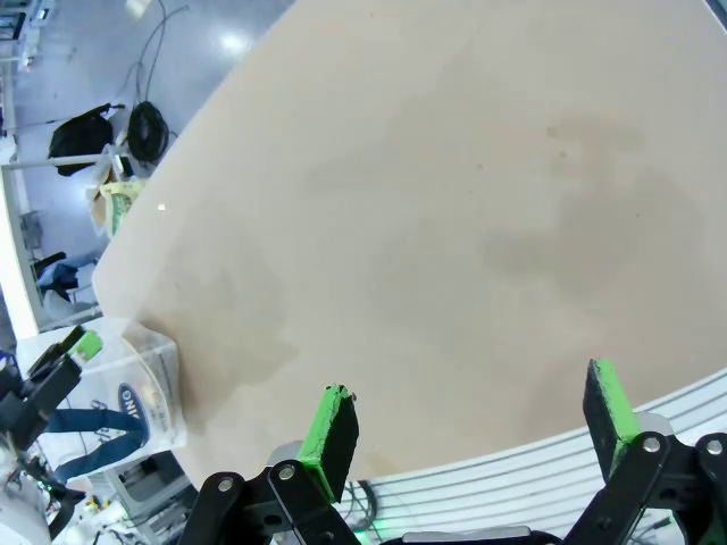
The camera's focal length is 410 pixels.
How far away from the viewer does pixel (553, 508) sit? 51.7 centimetres
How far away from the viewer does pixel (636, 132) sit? 33.7 centimetres
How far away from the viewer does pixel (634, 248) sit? 35.8 centimetres
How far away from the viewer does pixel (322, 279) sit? 47.2 centimetres
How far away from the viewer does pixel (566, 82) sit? 35.2 centimetres
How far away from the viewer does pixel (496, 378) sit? 42.6 centimetres
